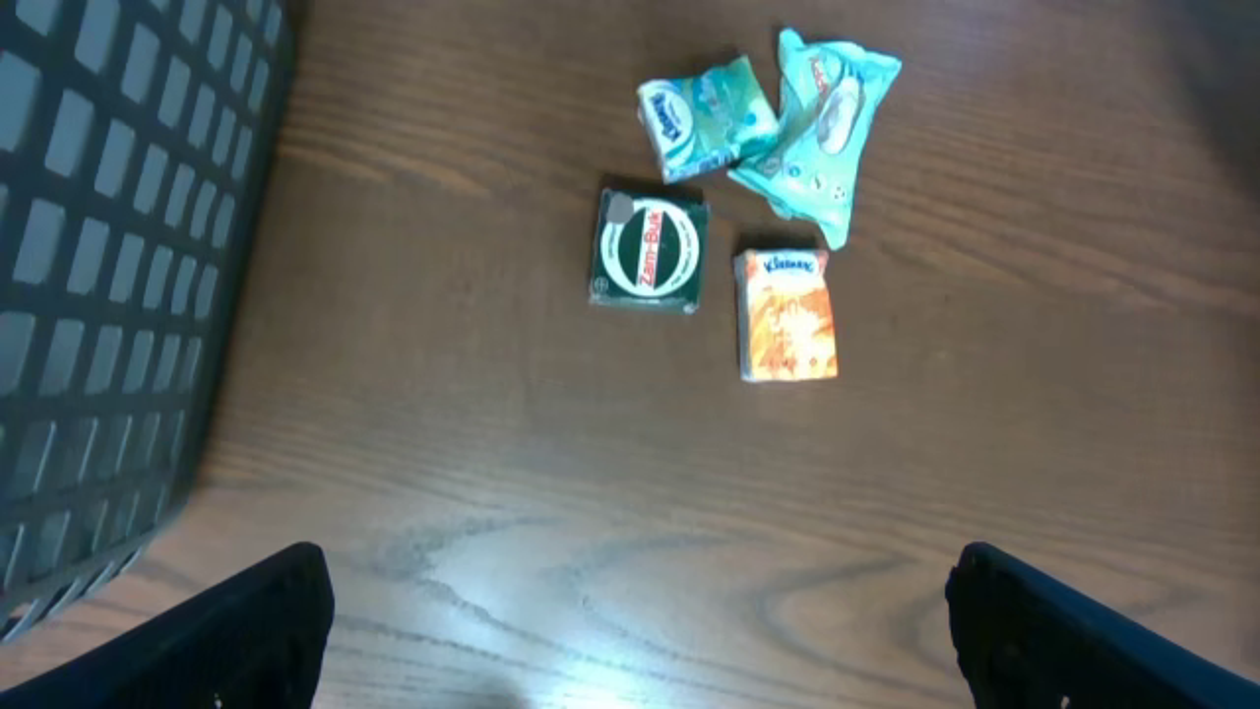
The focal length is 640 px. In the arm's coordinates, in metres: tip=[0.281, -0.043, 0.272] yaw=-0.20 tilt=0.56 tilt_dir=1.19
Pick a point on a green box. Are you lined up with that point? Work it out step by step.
Green box: pixel (654, 227)
Spot straight below the gripper: (579, 458)
Gap right in the picture ~ 0.039 m
Gap up in the picture ~ 0.131 m
Picture right, in the arm's axes = (cos(yaw), sin(yaw)) = (cos(-0.20), sin(-0.20)) = (0.980, -0.199)
Picture up, in the arm's axes = (-sin(yaw), cos(yaw)) = (0.199, 0.980)
Move = gap right * picture right + gap up * picture up = 0.039 * (0.980, -0.199) + 0.131 * (0.199, 0.980) = (0.064, 0.121) m
New position = tip + move = (0.281, -0.043) + (0.064, 0.121) = (0.345, 0.078) m
Length of the move = sqrt(0.064**2 + 0.121**2) = 0.137 m
Lined up (within 0.02 m)? 0.137 >= 0.02, so no
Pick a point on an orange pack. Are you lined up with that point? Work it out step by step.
Orange pack: pixel (784, 298)
Spot straight below the gripper: (579, 458)
Gap right in the picture ~ 0.111 m
Gap up in the picture ~ 0.091 m
Picture right, in the arm's axes = (cos(yaw), sin(yaw)) = (cos(-0.20), sin(-0.20)) = (0.980, -0.199)
Picture up, in the arm's axes = (-sin(yaw), cos(yaw)) = (0.199, 0.980)
Move = gap right * picture right + gap up * picture up = 0.111 * (0.980, -0.199) + 0.091 * (0.199, 0.980) = (0.127, 0.067) m
New position = tip + move = (0.281, -0.043) + (0.127, 0.067) = (0.408, 0.024) m
Length of the move = sqrt(0.127**2 + 0.067**2) = 0.144 m
Lined up (within 0.02 m)? 0.144 >= 0.02, so no
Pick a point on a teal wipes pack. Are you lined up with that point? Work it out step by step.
Teal wipes pack: pixel (837, 77)
Spot straight below the gripper: (579, 458)
Gap right in the picture ~ 0.141 m
Gap up in the picture ~ 0.218 m
Picture right, in the arm's axes = (cos(yaw), sin(yaw)) = (cos(-0.20), sin(-0.20)) = (0.980, -0.199)
Picture up, in the arm's axes = (-sin(yaw), cos(yaw)) = (0.199, 0.980)
Move = gap right * picture right + gap up * picture up = 0.141 * (0.980, -0.199) + 0.218 * (0.199, 0.980) = (0.182, 0.186) m
New position = tip + move = (0.281, -0.043) + (0.182, 0.186) = (0.463, 0.143) m
Length of the move = sqrt(0.182**2 + 0.186**2) = 0.260 m
Lined up (within 0.02 m)? 0.260 >= 0.02, so no
